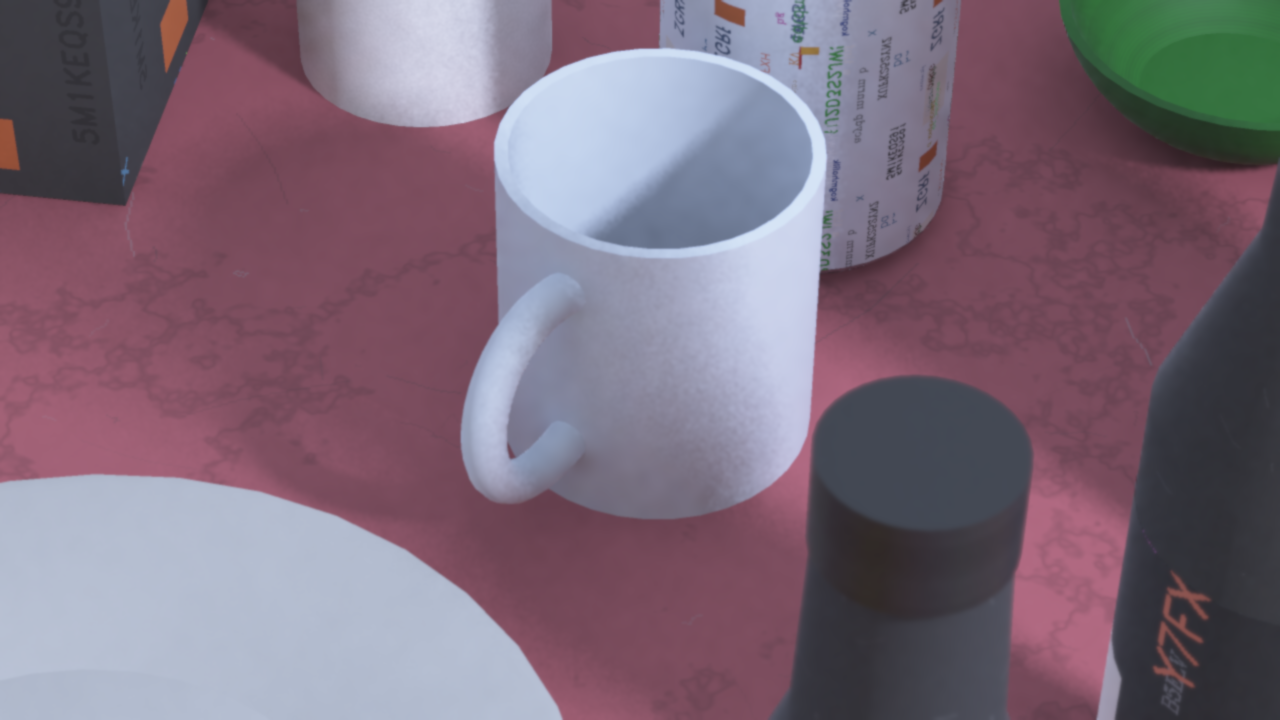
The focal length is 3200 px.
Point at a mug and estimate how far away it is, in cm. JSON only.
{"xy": [642, 330], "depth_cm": 70.5}
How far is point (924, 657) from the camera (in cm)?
43.9
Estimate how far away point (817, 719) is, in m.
0.46
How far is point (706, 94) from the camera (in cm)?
74.8
